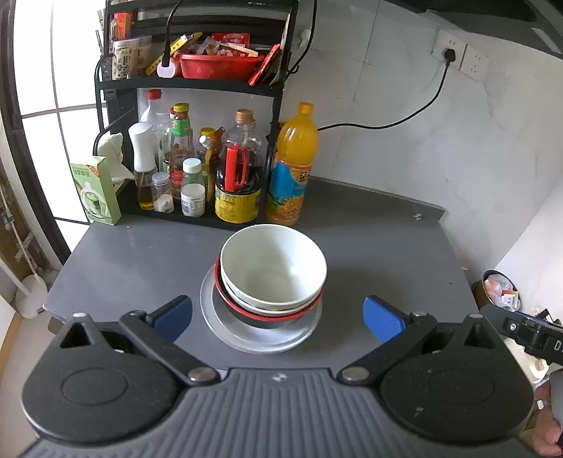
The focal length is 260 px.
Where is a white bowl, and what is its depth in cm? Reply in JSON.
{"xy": [272, 266], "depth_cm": 44.9}
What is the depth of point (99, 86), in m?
0.39
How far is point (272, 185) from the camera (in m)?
0.57
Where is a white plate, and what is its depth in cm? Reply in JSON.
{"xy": [245, 338], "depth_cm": 37.7}
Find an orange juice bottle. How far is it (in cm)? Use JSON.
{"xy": [298, 138], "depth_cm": 47.7}
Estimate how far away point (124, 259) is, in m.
0.49
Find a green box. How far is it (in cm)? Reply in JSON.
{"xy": [92, 177], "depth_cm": 44.8}
